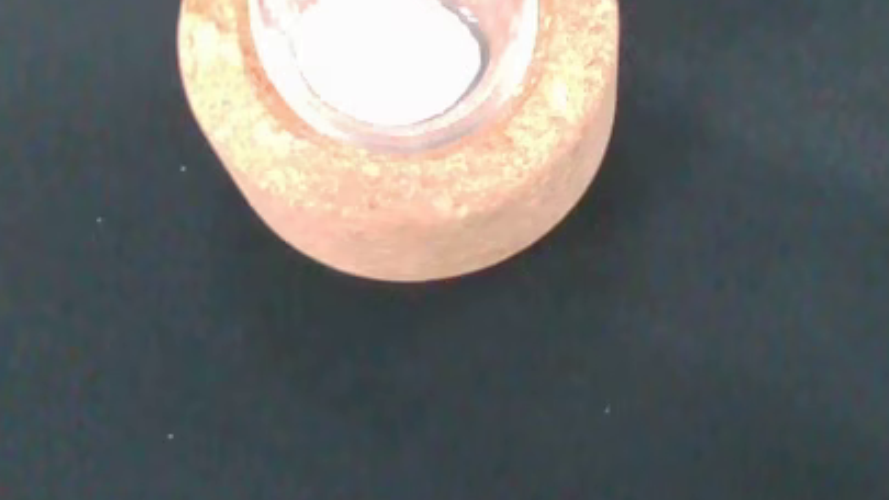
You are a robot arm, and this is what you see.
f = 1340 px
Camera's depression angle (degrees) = 69
